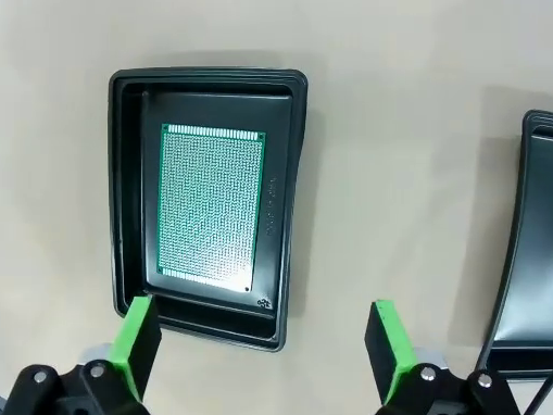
[request] What's the span of the BCB along its longest direction? Report lengths in cm. Leave out the unit.
[reply] 11.9
[request] how far away is the BCB near (209, 205) from the table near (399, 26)
Report lengths in cm. Leave out the unit.
[reply] 18.5
[request] Give the depth of the table relative to the camera. Report lengths in cm. Leave out the unit.
[reply] 23.0
